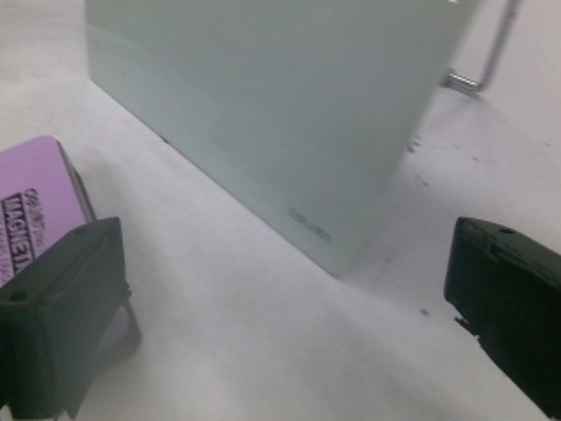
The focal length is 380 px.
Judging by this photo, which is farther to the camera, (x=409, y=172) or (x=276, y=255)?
(x=409, y=172)

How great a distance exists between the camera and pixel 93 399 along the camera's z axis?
12.9 cm

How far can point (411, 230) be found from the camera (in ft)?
0.56

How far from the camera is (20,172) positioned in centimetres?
15.7

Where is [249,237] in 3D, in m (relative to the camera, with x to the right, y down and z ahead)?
(-0.014, 0.012, 0.169)

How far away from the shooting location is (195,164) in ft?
0.64

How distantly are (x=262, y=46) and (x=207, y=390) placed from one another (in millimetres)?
126

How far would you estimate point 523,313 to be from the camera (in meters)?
0.08

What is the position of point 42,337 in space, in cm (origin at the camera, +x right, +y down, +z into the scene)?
(-3.8, 2.1, 5.8)

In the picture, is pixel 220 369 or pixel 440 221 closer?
pixel 220 369

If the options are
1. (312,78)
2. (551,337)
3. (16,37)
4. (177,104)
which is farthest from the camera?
(16,37)

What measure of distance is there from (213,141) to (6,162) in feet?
0.31

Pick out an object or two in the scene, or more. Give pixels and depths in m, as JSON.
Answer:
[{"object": "eraser", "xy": [11, 230], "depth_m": 0.138}, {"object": "board", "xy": [274, 106], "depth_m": 0.147}]

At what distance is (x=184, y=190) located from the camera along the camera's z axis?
186mm

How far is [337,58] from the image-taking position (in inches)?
4.86

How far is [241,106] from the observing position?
0.523 feet

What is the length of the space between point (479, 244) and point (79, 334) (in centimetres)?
8.4

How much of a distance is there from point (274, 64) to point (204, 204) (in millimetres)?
74
